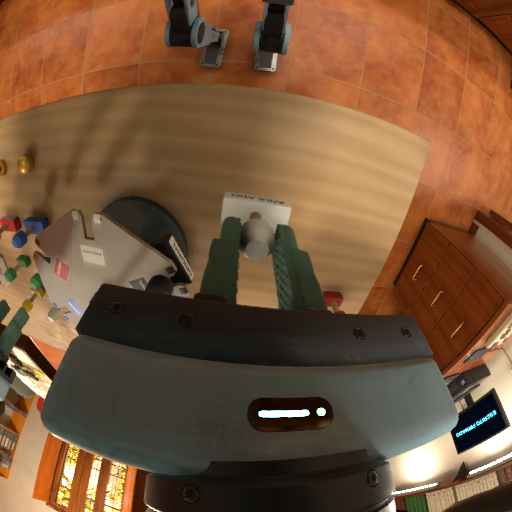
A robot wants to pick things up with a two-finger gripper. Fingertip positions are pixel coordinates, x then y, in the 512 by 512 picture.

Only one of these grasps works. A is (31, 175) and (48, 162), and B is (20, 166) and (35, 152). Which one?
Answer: B

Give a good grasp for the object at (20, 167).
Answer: [[24, 143], [33, 181]]

